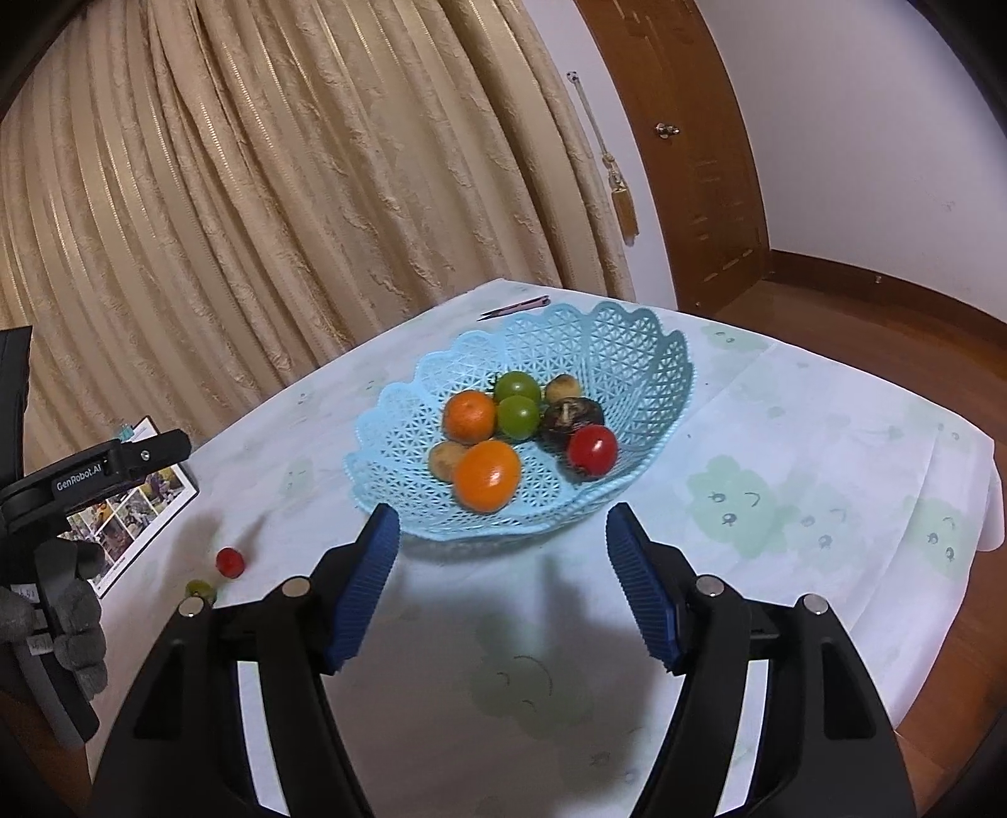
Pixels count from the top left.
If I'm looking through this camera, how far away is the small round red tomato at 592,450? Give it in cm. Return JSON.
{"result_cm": 20.1}
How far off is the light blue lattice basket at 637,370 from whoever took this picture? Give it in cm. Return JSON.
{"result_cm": 24.1}
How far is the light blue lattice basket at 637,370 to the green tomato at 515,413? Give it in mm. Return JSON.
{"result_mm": 85}
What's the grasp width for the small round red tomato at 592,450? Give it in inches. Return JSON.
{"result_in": 1.1}
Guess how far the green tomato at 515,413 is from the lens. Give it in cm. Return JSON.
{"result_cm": 25.0}
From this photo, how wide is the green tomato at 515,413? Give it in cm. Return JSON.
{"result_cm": 2.7}
